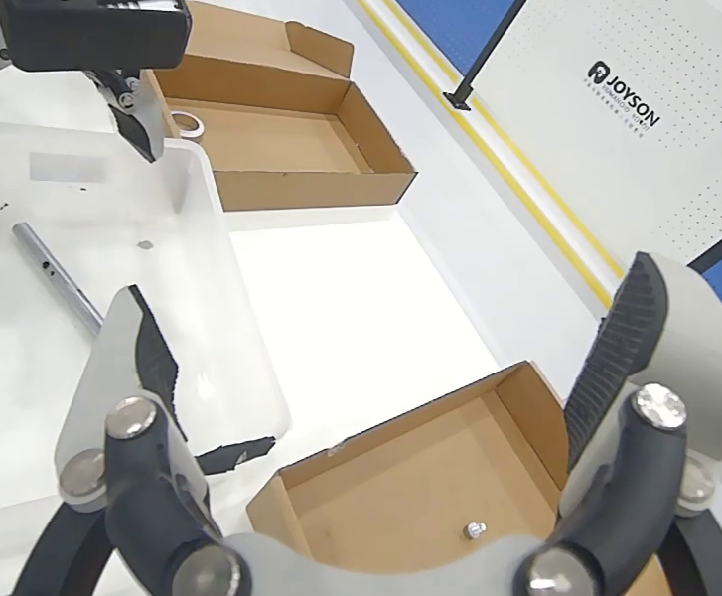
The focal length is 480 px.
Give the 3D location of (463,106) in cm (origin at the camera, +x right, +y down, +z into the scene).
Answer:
(49.3, -90.1, 223.5)

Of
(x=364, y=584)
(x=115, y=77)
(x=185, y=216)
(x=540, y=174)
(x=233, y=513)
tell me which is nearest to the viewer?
(x=364, y=584)

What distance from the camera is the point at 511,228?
1930mm

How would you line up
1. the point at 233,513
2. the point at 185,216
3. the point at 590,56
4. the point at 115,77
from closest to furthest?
the point at 115,77 < the point at 233,513 < the point at 185,216 < the point at 590,56

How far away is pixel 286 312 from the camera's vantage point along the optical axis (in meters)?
0.502

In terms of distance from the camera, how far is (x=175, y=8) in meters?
0.188

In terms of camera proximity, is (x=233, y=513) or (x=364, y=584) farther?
(x=233, y=513)

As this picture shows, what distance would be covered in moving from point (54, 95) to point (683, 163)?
195.9 cm

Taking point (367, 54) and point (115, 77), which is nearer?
point (115, 77)

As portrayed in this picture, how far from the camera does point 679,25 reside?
1581 mm

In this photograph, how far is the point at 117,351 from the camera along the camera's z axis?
0.328 ft

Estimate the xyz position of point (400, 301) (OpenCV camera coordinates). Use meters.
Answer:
(0.046, 0.013, 0.580)

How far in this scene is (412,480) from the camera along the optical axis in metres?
0.452

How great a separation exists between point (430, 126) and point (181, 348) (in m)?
1.917

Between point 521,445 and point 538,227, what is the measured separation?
1.609 metres

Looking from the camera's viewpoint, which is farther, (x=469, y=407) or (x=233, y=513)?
(x=469, y=407)

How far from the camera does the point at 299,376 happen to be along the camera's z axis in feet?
1.534

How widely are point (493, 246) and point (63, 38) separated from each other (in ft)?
5.703

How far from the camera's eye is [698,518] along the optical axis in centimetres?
7.6

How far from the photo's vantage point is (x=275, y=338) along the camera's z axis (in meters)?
0.480

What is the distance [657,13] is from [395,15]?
4.381ft

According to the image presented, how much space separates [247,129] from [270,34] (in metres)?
0.286

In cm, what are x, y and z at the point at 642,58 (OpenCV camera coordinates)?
(110.9, -92.2, 168.6)
